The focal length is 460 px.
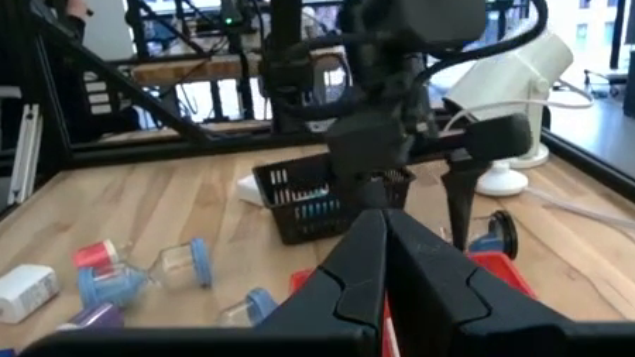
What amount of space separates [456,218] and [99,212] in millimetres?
451

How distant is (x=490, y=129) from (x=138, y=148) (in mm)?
610

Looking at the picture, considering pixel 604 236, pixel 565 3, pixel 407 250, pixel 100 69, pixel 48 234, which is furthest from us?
pixel 565 3

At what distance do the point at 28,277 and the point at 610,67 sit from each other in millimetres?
4342

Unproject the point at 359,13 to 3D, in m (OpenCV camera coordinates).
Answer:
(0.029, -0.115, 0.314)

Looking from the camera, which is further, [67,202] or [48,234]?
[67,202]

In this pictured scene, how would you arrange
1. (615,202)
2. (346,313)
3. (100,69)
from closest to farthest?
(346,313) < (615,202) < (100,69)

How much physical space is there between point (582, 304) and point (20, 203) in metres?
0.67

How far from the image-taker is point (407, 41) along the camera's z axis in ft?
0.88

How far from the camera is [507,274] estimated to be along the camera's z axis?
30.7cm

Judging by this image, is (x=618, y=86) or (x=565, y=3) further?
(x=565, y=3)

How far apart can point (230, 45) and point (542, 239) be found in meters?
1.60

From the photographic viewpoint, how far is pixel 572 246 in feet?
1.37

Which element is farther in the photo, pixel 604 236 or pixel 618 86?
pixel 618 86

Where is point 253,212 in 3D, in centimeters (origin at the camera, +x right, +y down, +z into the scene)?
(-7.4, 3.9, 54.9)

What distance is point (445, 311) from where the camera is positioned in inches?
2.53

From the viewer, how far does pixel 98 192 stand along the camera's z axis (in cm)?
64.8

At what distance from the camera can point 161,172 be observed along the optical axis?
0.70m

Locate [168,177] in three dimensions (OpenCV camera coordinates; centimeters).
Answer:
(-21.2, -0.3, 67.5)

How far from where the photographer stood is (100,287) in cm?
38.4

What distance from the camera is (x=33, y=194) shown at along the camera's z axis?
0.66m

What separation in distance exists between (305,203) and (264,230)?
7.9cm

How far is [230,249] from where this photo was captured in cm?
47.5
